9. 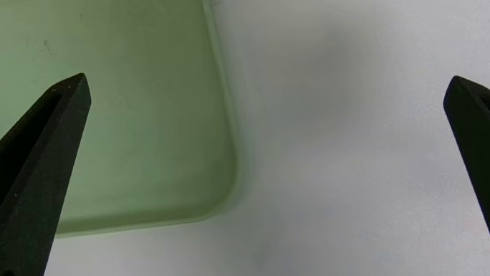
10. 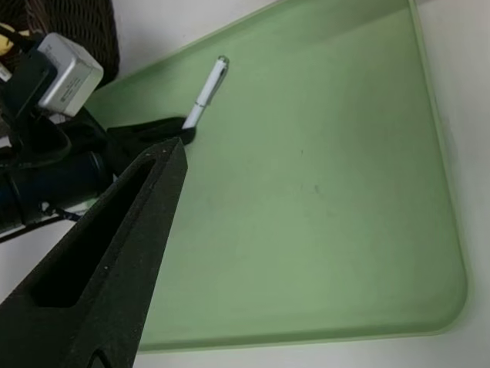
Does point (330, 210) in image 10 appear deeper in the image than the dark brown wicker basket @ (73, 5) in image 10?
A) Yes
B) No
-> B) No
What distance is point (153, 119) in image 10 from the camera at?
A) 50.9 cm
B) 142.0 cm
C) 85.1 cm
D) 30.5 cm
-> A) 50.9 cm
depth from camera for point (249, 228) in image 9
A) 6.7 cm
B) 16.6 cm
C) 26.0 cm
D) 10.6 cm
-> C) 26.0 cm
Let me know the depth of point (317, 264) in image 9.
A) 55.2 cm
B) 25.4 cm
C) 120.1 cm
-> B) 25.4 cm
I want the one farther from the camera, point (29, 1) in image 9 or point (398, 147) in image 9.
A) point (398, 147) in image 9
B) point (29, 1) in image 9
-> B) point (29, 1) in image 9
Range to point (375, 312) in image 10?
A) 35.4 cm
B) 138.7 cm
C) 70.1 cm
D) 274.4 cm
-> A) 35.4 cm
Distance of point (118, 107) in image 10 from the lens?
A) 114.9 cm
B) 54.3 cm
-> B) 54.3 cm
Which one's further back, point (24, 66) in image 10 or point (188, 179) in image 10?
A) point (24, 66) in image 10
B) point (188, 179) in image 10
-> B) point (188, 179) in image 10
